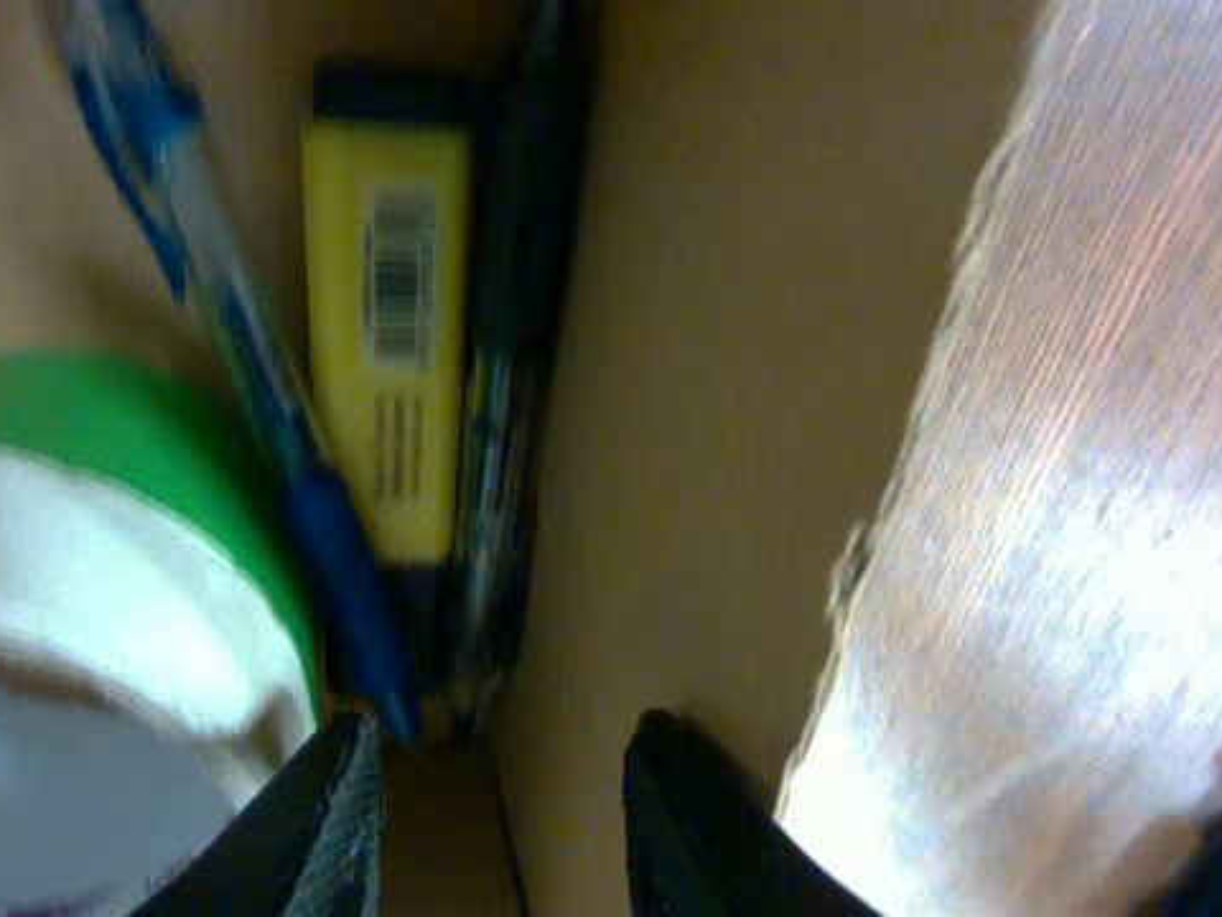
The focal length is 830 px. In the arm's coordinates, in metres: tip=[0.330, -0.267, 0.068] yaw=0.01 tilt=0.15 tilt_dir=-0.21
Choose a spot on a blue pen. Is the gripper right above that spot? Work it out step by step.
Blue pen: at (141, 103)
Where the gripper would land: (466, 492)
Gap right in the image ≈ -0.045 m
Gap up in the image ≈ 0.064 m
Image right, in the arm's axes = (cos(yaw), sin(yaw)) = (cos(0.01), sin(0.01)) = (1.000, 0.010)
Image up, in the arm's axes = (-sin(yaw), cos(yaw)) = (-0.010, 1.000)
Move = gap right × image right + gap up × image up = -0.045 × (1.000, 0.010) + 0.064 × (-0.010, 1.000) = (-0.046, 0.064) m
Target = tip + move = (0.330, -0.267) + (-0.046, 0.064) = (0.284, -0.203) m
Distance to move = √((-0.046)² + 0.064²) = 0.079 m
Lined up (within 0.02 m)? 0.079 ≥ 0.02, so no
